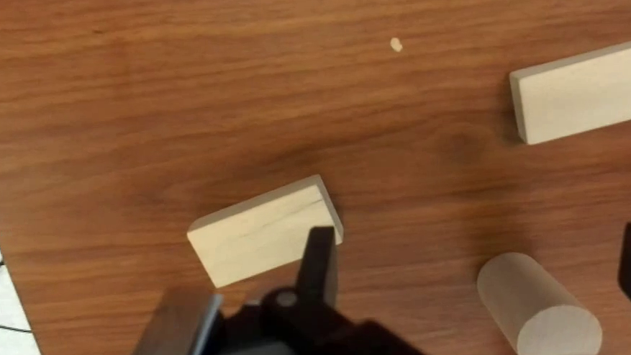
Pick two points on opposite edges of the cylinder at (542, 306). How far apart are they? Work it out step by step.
Physical size ~ 3.1 cm
Endpoints: (509, 342), (562, 285)
Size in the image = sqrt((562 - 509)**2 + (342 - 285)**2) = 78 px
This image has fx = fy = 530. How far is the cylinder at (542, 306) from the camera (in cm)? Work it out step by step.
Depth = focal length * physical size / size in the image = 530 * 3.1 / 78 = 21.1 cm
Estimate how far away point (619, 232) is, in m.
0.250
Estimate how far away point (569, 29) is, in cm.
21.5
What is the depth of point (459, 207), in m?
0.243
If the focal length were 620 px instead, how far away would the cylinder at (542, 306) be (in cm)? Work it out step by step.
Depth = focal length * physical size / size in the image = 620 * 3.1 / 78 = 24.6 cm
